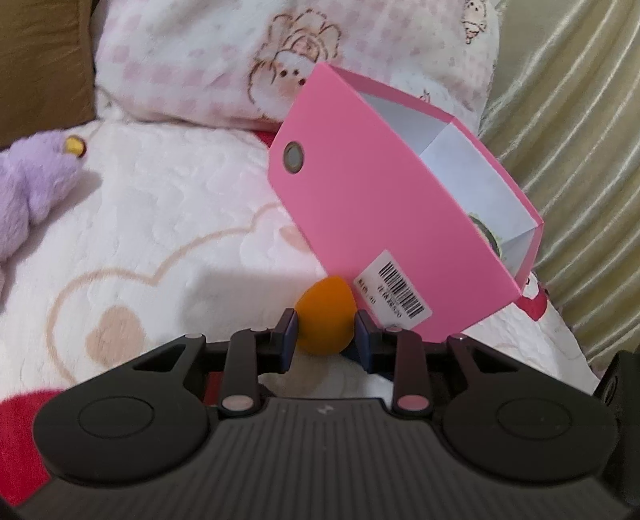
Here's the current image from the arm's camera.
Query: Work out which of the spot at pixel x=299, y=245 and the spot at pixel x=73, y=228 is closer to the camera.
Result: Between the spot at pixel x=299, y=245 and the spot at pixel x=73, y=228, the lens is nearest to the spot at pixel x=73, y=228.
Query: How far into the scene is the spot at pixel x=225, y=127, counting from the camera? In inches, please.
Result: As far as I can tell, the spot at pixel x=225, y=127 is 10.5 inches from the camera.
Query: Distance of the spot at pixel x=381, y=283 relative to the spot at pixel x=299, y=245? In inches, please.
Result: Between the spot at pixel x=299, y=245 and the spot at pixel x=381, y=283, the distance is 2.9 inches.
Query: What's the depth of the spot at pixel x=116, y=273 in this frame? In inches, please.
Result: Along the camera's viewing axis, the spot at pixel x=116, y=273 is 5.6 inches out.
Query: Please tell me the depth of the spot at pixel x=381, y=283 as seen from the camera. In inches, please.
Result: From the viewpoint of this photo, the spot at pixel x=381, y=283 is 7.7 inches away.
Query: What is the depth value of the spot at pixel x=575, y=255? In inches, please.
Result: The camera sees the spot at pixel x=575, y=255 at a depth of 25.6 inches.
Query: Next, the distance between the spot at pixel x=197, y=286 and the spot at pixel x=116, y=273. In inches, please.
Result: Going straight from the spot at pixel x=197, y=286 to the spot at pixel x=116, y=273 covers 2.0 inches.
